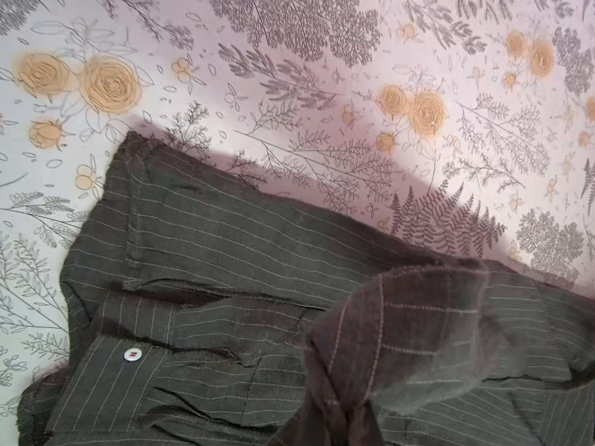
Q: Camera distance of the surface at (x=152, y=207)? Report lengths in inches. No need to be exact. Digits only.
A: 10
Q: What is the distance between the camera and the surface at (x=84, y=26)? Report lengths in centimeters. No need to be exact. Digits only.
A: 25
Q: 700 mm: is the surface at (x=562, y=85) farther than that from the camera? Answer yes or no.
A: no
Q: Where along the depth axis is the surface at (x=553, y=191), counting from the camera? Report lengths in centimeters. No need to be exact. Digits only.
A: 35
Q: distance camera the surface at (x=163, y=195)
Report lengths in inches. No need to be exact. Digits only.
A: 10
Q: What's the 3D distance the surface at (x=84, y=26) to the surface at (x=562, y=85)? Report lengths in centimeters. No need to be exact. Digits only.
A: 49
